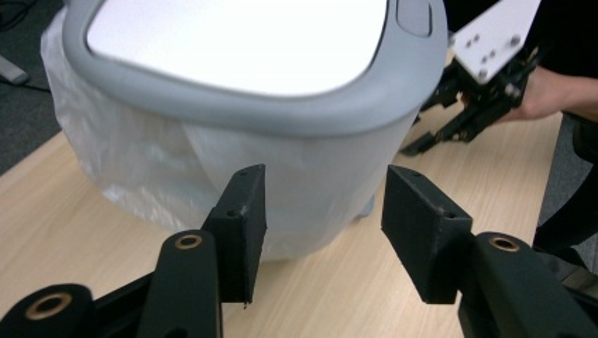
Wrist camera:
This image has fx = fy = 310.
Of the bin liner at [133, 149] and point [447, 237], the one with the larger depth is the bin liner at [133, 149].
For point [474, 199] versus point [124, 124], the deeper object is point [474, 199].
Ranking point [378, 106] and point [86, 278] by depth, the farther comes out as point [86, 278].
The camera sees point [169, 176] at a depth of 19.8 cm.
